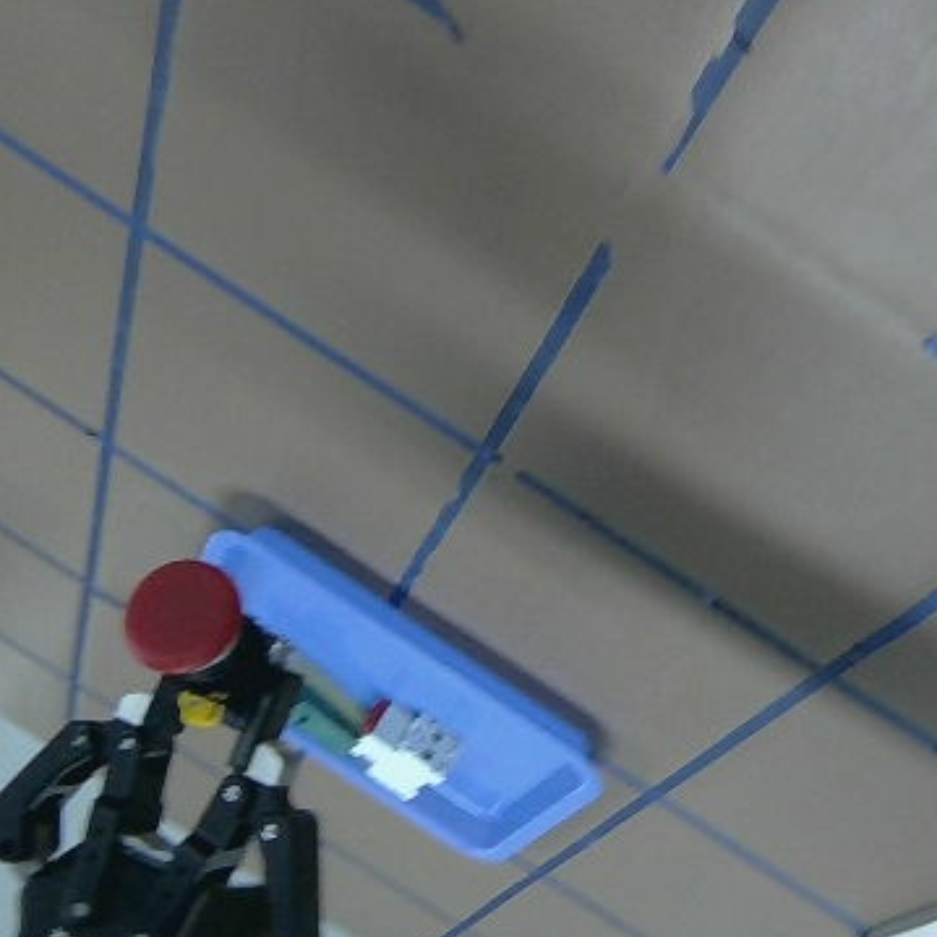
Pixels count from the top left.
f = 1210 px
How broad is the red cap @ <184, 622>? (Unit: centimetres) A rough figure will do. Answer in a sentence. The breadth of the red cap @ <184, 622> is about 5 cm.
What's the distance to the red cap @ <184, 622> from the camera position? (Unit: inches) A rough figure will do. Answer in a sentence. Relative to the camera, the red cap @ <184, 622> sits at a depth of 19 in.
